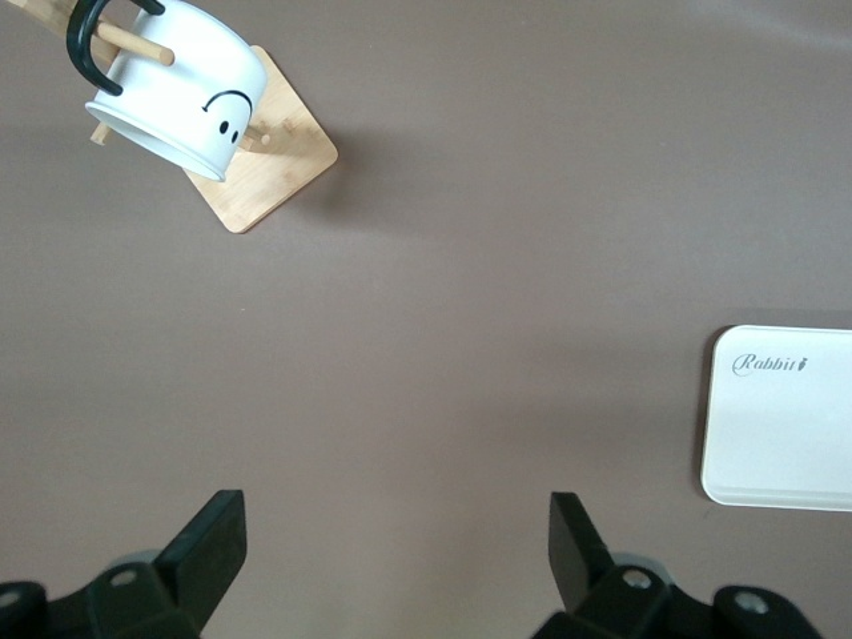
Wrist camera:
Query: If something struck the black handle on its left as seen in the photo, would the black handle move toward the edge or the middle of the frame?
Result: The middle
Query: If this photo were printed mirror-reversed across a two-page spread, which page would the black handle be on, right or left?
Result: Right
Query: Which half of a non-mirrored copy of this photo contains the cup, right or left?
Result: Left
